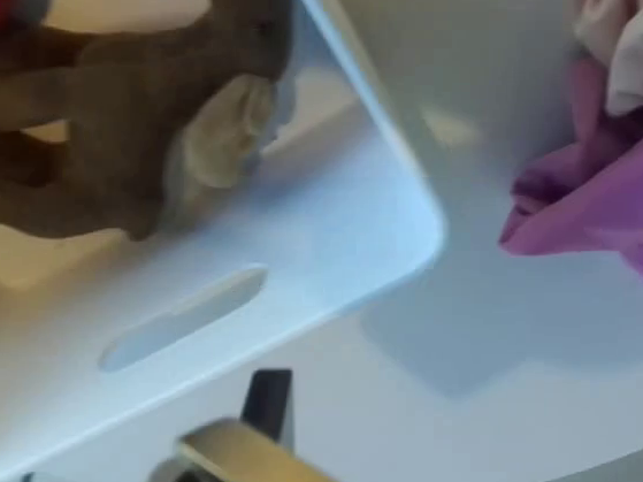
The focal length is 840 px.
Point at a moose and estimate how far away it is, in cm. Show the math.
Pixel: (117, 113)
Edge pixels: (86, 33), (165, 220)
Size in the image = √((165 - 86)² + (220 - 33)²) = 203 px
Real size ≈ 10.1 cm
Depth = focal length · real size / size in the image = 840 · 10.1 / 203 = 41.8 cm
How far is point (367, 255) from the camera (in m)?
0.373
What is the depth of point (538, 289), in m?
0.562
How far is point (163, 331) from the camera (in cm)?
42.1
